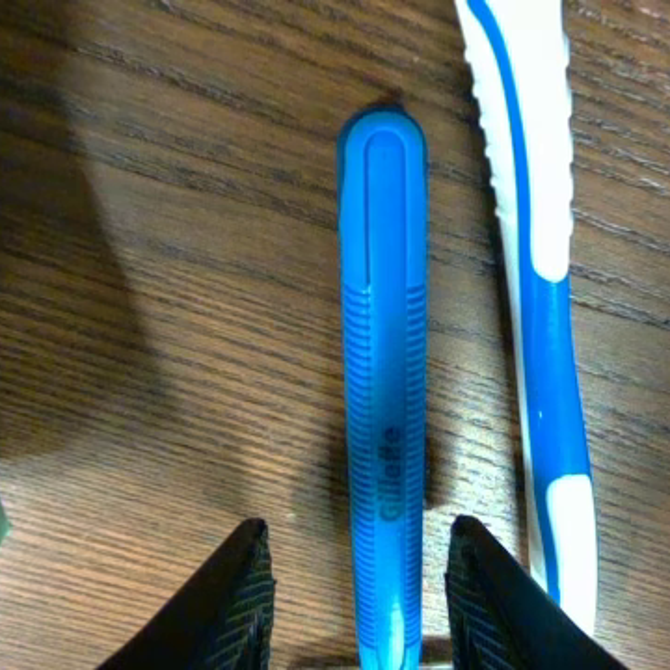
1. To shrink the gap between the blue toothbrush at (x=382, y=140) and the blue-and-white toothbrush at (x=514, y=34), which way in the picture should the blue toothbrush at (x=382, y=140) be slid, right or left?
right
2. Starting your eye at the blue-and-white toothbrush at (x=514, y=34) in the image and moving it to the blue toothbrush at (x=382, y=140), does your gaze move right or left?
left
